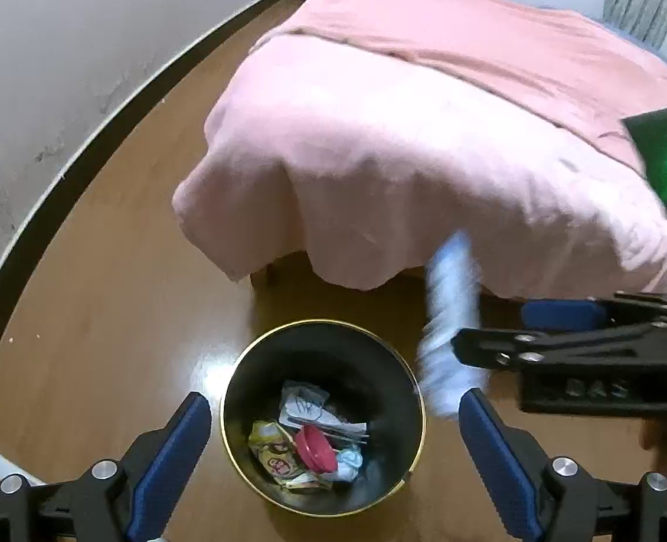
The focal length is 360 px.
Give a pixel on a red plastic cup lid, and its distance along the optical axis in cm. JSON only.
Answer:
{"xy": [317, 448], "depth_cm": 47.0}

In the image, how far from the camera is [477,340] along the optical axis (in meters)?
0.153

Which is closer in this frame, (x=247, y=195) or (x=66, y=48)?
(x=247, y=195)

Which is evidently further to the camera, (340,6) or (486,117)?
(340,6)

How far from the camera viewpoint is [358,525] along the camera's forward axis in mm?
504

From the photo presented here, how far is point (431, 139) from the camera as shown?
36.8 cm

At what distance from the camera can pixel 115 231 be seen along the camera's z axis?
0.762 meters

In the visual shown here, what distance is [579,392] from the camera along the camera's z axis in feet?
0.305

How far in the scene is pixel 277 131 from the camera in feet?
1.149

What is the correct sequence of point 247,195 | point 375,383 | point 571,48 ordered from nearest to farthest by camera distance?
point 247,195, point 375,383, point 571,48

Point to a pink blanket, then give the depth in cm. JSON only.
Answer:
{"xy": [447, 152], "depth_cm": 36.5}

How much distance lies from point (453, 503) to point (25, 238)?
1073 mm

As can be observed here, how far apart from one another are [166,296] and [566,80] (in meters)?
1.248

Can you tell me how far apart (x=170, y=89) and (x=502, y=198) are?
4.125 feet

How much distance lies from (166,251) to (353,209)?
533 mm

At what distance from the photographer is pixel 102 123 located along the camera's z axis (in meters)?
0.828

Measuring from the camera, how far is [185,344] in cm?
64.2

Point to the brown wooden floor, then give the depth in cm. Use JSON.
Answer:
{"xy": [105, 294], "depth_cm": 66.7}

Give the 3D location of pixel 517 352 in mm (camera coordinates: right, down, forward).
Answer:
(73, 31, 127)

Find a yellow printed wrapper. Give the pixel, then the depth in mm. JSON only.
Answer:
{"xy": [272, 451], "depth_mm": 499}

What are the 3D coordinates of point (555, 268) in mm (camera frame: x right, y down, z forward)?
(323, -10, 459)
